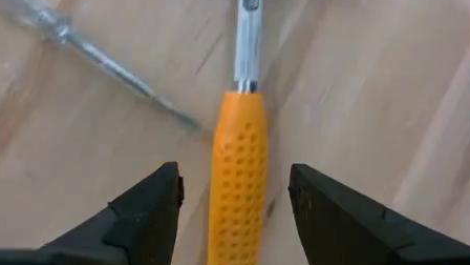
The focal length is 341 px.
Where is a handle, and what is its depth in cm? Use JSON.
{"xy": [237, 187], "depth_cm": 12.9}
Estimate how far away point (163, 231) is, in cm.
8.3
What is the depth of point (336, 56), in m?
0.153
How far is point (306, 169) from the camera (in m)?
0.099
